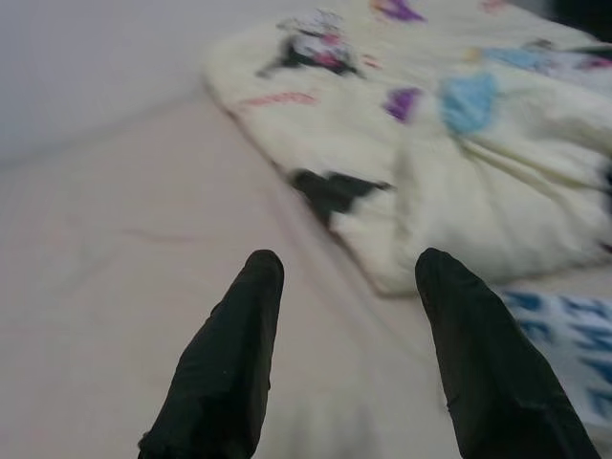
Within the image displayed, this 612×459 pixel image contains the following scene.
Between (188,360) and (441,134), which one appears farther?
(441,134)

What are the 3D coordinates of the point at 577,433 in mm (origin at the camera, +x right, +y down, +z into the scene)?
(40, 30, 57)

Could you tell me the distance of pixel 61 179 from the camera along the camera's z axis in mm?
773

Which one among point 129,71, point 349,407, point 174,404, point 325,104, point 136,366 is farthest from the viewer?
point 129,71

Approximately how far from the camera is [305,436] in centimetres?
39.7

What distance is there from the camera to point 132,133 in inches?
32.48

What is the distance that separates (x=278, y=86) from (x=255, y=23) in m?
0.214

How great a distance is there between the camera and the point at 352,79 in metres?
0.736

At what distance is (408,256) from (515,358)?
0.364 m

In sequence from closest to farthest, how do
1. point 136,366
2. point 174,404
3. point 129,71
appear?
point 174,404 < point 136,366 < point 129,71

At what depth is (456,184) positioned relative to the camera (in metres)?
0.433

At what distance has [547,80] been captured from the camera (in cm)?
41.9

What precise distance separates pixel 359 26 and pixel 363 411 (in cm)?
78.6

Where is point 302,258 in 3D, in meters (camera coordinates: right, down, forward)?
(-0.009, 0.040, 0.533)

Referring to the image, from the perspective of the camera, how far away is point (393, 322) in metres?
0.455

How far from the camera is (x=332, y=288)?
496 millimetres

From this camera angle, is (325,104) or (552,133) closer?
(552,133)

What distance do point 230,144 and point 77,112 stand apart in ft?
1.190

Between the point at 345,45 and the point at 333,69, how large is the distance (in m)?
0.096

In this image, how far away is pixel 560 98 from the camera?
0.406m

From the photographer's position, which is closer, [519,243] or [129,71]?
[519,243]

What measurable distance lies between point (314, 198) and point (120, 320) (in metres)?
0.312

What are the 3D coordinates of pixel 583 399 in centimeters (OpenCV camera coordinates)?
(25.0, 15.5, 35.3)
